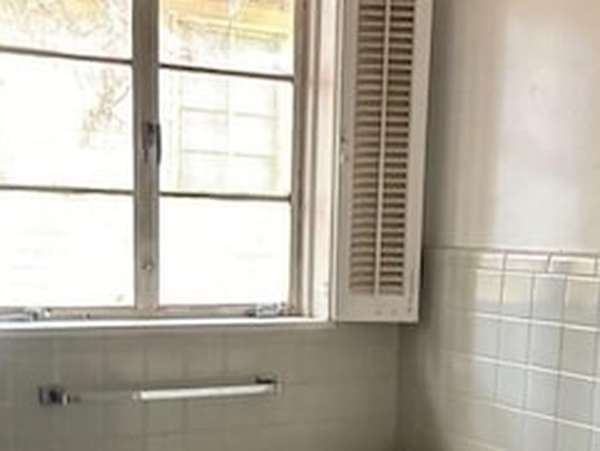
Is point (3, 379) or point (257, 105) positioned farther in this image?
point (257, 105)

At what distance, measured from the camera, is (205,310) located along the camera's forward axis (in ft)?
9.01

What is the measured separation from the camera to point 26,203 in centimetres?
250

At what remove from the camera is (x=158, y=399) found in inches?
101

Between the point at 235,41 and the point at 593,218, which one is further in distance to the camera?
the point at 235,41

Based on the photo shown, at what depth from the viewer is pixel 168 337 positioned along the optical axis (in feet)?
8.48

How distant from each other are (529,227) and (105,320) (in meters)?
1.17

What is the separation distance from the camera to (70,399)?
244 centimetres

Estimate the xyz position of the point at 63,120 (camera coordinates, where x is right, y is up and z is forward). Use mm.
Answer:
(-635, 276, 2554)

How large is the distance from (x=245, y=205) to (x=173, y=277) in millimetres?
313

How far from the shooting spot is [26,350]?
2.40 m

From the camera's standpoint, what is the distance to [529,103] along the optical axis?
254cm

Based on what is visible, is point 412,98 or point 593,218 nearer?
point 593,218

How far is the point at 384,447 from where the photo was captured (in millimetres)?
2932

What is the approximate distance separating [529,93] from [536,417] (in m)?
0.85

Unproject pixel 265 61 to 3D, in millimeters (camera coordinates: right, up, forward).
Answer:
(-104, 481, 2840)

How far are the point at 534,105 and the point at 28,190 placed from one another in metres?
1.35

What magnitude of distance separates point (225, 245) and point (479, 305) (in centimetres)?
76

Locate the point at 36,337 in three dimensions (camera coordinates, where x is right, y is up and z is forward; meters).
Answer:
(-0.68, -0.29, 2.41)

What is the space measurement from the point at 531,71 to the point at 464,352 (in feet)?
2.62

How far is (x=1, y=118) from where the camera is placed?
8.14 ft
